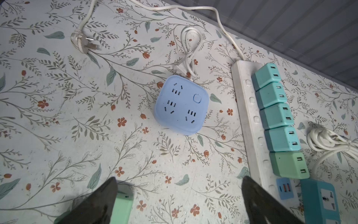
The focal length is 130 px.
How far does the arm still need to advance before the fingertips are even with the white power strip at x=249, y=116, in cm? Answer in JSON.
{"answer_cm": 17.7}
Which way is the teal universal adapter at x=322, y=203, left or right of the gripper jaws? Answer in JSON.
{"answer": "right"}
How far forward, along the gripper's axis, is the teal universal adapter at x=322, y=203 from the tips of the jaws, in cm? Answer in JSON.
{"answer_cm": 8.4}
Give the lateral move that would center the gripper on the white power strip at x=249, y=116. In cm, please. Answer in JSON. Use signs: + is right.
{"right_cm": 15.7}
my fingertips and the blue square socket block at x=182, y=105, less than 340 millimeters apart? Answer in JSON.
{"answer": true}
